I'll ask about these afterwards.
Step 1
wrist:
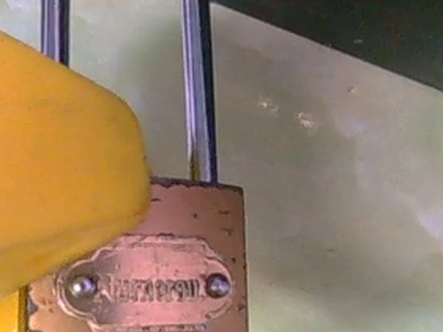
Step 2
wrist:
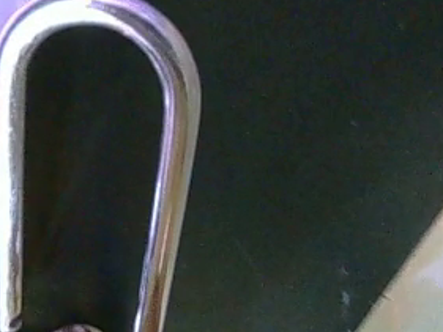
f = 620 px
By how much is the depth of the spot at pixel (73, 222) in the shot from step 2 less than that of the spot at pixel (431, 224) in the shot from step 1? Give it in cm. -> 2.8 cm
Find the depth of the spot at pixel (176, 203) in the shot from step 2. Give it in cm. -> 7.9 cm
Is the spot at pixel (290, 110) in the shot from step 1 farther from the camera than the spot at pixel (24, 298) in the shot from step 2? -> Yes
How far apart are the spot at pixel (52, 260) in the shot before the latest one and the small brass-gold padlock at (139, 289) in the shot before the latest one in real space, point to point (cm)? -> 1.4 cm
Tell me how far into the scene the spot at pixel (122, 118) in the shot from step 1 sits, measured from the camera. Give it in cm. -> 7.2 cm
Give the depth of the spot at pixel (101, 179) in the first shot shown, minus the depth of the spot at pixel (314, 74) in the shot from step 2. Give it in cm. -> -3.5 cm
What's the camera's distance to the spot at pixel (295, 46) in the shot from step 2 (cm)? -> 9.8 cm
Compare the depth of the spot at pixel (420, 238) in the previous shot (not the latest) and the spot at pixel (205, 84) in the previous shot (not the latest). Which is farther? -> The spot at pixel (420, 238) in the previous shot (not the latest)
